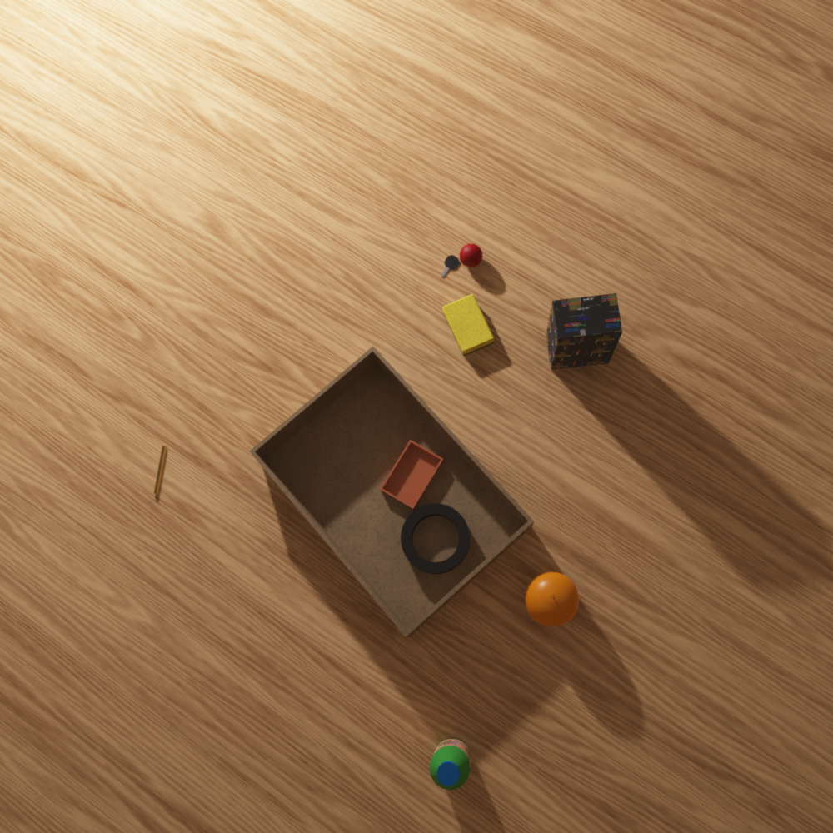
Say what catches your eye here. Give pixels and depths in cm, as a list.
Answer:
- tray (411, 475): 150.4 cm

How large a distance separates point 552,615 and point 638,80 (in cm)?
95.7

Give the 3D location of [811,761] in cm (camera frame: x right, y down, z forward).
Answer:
(58.4, 51.0, 136.4)

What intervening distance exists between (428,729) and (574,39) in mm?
1224

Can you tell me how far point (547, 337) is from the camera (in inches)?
60.18

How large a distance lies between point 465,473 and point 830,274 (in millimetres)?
694

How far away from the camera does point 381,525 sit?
1.492 m

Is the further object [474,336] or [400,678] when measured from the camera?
[474,336]

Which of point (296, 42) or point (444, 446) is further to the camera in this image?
point (296, 42)

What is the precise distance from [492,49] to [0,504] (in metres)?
1.179

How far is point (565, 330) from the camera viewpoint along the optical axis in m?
1.381

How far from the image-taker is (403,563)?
147.5 centimetres

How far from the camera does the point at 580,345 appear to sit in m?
1.418

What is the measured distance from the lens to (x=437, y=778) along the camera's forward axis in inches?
48.32

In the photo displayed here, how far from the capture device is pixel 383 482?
1.508 meters

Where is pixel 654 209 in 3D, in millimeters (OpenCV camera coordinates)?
(409, -356, 1588)

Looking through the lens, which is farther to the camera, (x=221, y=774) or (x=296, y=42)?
(x=296, y=42)

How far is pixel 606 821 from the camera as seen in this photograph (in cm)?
136.6
